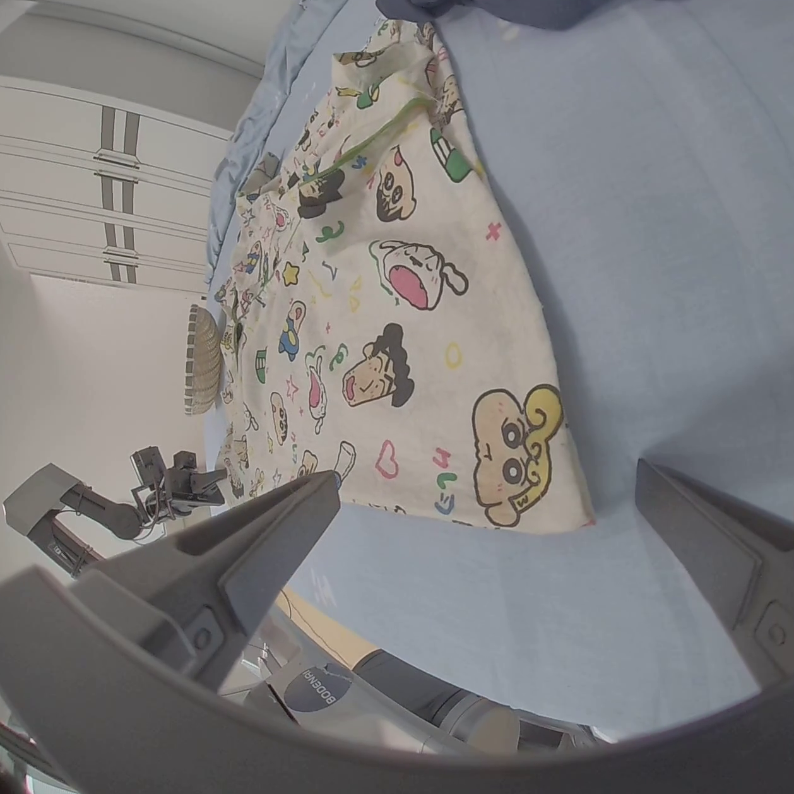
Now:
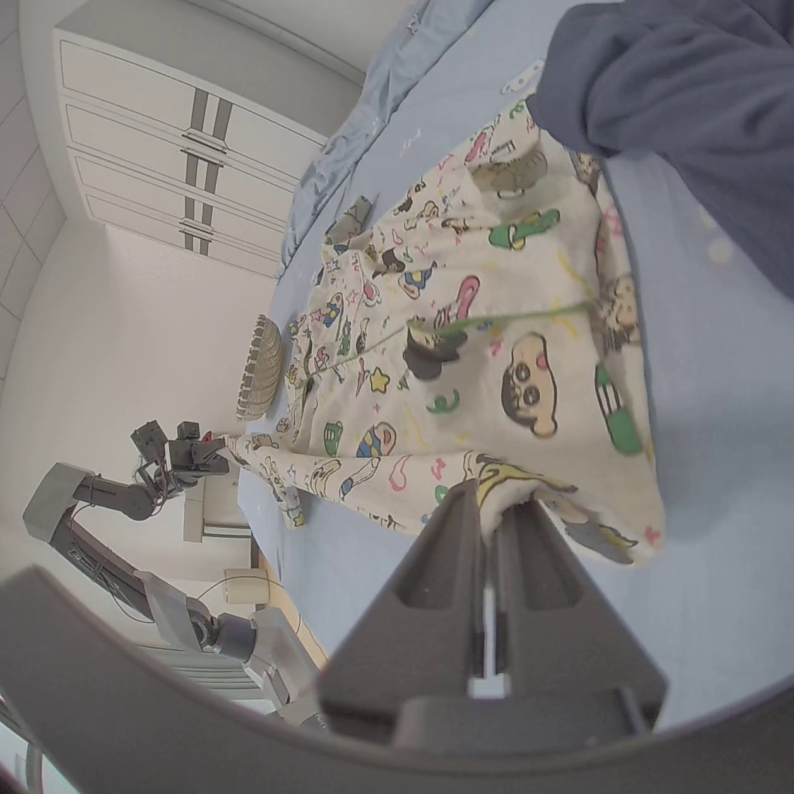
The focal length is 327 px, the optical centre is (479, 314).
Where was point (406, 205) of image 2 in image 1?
[305, 137]
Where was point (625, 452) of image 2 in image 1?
[460, 179]
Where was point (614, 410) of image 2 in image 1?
[448, 155]
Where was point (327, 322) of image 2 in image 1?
[249, 270]
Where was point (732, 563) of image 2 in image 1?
[569, 210]
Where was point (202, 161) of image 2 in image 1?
[116, 181]
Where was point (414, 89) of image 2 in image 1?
[309, 56]
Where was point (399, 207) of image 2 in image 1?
[299, 142]
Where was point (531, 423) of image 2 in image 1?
[398, 213]
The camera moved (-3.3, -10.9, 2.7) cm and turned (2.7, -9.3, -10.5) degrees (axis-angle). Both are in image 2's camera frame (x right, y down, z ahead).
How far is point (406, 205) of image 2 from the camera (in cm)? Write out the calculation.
Match in image 1: (305, 137)
Lens distortion: too large to triangulate
Depth by eye ≈ 35.7 cm
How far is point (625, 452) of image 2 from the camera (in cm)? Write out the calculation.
Match in image 1: (460, 179)
Lens distortion: too large to triangulate
Depth by eye ≈ 11.8 cm
